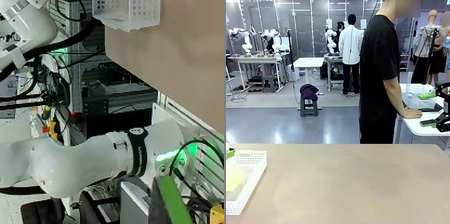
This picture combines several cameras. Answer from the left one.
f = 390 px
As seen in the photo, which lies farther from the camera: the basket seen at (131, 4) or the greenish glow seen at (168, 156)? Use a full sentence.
Of the basket seen at (131, 4) and the greenish glow seen at (168, 156), the camera is farther from the greenish glow.

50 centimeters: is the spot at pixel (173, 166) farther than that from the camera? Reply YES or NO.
YES.

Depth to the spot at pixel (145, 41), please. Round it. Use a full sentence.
The spot at pixel (145, 41) lies at roughly 86 centimeters from the camera.

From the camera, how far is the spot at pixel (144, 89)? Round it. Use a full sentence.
Looking through the camera, the spot at pixel (144, 89) is about 253 centimeters away.

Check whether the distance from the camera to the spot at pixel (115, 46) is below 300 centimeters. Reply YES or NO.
YES.

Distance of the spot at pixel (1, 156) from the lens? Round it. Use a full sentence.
In this image, the depth of the spot at pixel (1, 156) is roughly 83 centimeters.

